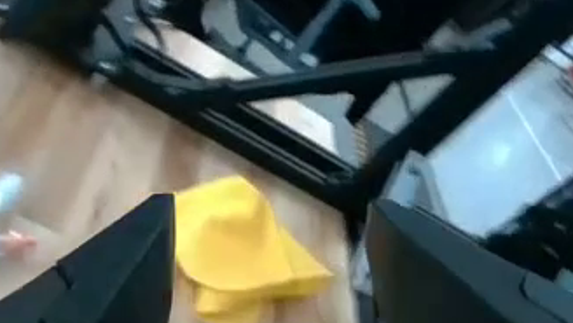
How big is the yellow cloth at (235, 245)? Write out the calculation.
True size ≈ 11.8 cm
Edge pixels: (201, 184), (270, 306)
Size in pixels = √((270 − 201)² + (306 − 184)²) = 140 px
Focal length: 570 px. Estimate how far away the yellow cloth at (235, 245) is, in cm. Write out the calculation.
Distance from the camera = focal length × true size ÷ size in pixels = 570 × 11.8 ÷ 140 = 48.0 cm
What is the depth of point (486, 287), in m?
0.07
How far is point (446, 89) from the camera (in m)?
0.55
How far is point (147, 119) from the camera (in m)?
0.57
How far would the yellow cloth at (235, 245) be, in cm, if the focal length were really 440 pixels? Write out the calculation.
Distance from the camera = focal length × true size ÷ size in pixels = 440 × 11.8 ÷ 140 = 37.1 cm
